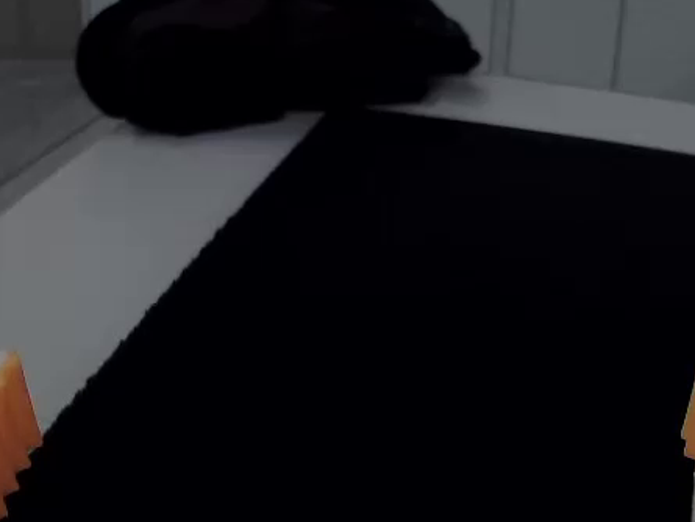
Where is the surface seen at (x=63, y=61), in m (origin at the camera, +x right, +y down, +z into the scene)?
(-1.386, -0.955, 3.876)

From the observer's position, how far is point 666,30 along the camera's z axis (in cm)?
319.6

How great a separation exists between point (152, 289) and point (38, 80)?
133.13 inches

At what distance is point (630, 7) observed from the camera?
3.192 metres

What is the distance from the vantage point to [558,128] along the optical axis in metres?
0.922

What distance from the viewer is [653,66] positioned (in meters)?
3.287

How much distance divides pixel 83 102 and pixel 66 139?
1.427 ft

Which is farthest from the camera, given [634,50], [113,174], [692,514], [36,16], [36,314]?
[36,16]

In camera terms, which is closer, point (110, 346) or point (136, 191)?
point (110, 346)

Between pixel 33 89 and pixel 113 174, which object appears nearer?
pixel 113 174

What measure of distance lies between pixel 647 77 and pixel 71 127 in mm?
2307

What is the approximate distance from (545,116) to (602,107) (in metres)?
0.102

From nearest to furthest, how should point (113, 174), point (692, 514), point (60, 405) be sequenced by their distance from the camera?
point (692, 514) → point (60, 405) → point (113, 174)

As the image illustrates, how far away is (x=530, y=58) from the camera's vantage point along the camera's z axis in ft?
11.168

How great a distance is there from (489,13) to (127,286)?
3.036 m

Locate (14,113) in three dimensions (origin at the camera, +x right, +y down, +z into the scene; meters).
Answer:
(-1.350, -0.587, 3.200)

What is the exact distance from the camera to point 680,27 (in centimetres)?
317.2

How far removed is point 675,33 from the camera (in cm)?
319.4

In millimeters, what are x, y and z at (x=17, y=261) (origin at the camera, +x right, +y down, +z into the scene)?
(-250, 2, 608)

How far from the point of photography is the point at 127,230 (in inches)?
25.97

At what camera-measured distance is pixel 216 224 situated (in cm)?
67.2

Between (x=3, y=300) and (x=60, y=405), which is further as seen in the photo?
(x=3, y=300)

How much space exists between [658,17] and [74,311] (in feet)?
10.394
